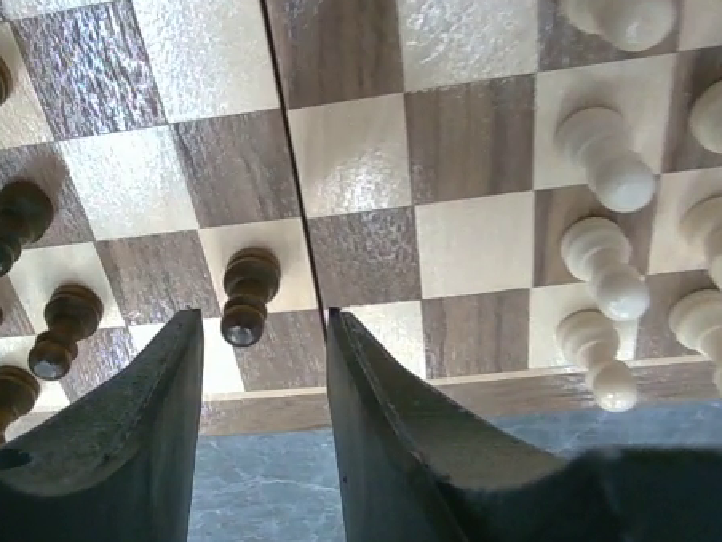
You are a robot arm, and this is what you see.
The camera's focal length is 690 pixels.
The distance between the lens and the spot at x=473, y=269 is 191 mm.
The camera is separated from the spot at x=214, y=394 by 217 mm.
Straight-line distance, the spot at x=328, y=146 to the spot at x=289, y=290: 45 mm.
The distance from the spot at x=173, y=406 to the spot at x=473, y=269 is 110 mm.
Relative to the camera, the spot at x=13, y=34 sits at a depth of 148 mm.
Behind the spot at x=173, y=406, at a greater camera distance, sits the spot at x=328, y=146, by 68 mm.
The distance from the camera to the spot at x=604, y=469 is 36 mm.
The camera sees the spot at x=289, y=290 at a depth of 193 mm.
